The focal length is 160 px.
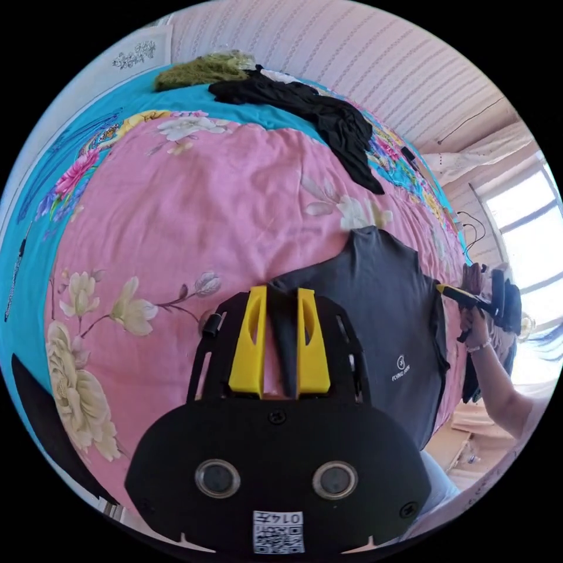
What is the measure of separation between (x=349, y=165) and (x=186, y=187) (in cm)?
33.8

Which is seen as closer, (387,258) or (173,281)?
(173,281)

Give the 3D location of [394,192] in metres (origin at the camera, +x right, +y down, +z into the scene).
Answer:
(0.320, -0.273, 0.367)

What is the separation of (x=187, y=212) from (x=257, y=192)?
0.090 metres

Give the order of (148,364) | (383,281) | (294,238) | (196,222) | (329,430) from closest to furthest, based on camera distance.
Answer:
1. (329,430)
2. (148,364)
3. (196,222)
4. (294,238)
5. (383,281)

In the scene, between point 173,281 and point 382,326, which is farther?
point 382,326

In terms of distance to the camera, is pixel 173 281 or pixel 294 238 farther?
pixel 294 238

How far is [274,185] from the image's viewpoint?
202 mm

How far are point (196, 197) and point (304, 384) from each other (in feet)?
0.661

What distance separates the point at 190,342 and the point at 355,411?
0.481 ft

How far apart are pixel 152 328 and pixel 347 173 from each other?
1.361ft

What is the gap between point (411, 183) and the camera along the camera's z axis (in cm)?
47.9

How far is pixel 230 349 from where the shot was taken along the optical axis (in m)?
0.074

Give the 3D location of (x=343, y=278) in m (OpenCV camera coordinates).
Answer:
(0.077, -0.010, 0.202)

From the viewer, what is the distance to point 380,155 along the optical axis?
0.437 meters

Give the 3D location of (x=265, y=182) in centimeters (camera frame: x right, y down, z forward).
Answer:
(-2.5, -14.2, 19.9)

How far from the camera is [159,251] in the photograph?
0.451 feet

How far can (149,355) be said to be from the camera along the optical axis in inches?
4.69

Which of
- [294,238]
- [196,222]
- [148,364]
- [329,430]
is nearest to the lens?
[329,430]

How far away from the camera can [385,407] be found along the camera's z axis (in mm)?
195

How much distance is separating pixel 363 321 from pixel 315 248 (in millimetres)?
117

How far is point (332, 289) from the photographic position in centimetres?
19.3

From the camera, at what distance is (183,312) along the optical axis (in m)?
0.139
